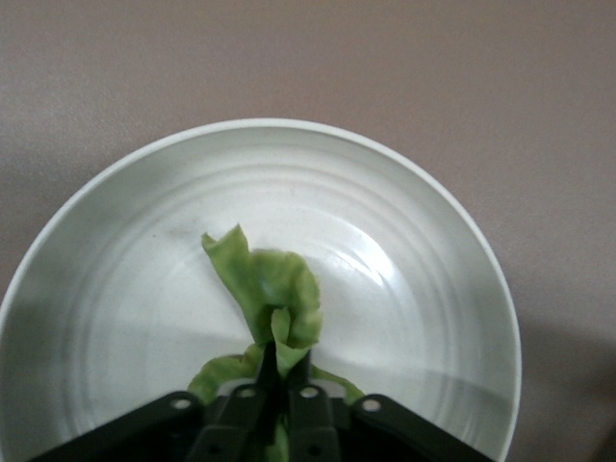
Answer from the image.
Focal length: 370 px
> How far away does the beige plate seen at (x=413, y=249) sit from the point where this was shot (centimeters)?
The camera is 15.4 centimeters from the beige plate seen at (x=413, y=249).
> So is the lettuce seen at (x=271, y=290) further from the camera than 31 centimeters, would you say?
No
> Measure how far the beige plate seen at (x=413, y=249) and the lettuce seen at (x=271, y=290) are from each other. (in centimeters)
Looks like 6.0 centimeters.
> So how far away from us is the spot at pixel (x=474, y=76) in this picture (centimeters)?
It's 16.7 centimeters away.
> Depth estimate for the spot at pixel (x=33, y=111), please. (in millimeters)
Maybe 148 millimeters.
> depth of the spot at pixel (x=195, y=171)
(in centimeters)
Estimated at 14.2 centimeters.
